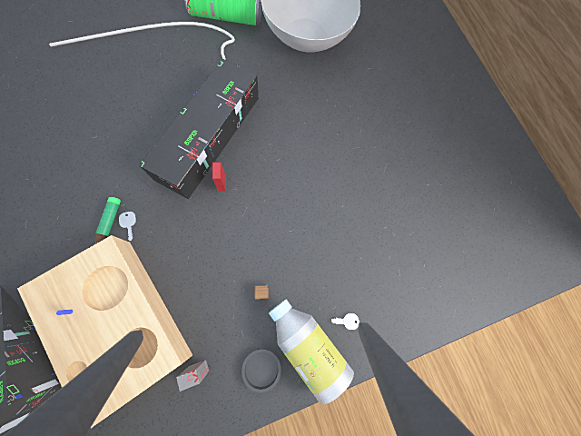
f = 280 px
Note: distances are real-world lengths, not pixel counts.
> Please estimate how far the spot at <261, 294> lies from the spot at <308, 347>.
about 94mm
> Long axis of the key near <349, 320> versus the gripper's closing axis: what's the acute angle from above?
about 3 deg
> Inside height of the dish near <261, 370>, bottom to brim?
about 8mm
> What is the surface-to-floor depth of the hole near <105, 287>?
about 11mm
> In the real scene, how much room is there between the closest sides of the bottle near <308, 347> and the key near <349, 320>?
about 26mm
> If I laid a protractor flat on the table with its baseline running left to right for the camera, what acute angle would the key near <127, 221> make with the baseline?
about 74 deg
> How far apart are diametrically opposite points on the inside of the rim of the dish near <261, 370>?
about 45mm
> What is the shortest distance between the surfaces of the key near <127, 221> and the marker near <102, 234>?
about 5mm
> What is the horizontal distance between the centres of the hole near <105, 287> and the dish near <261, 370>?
about 224mm
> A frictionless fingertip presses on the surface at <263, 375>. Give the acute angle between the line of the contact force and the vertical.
about 0 deg
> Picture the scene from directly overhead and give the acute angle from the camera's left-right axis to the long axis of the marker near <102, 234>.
about 81 deg
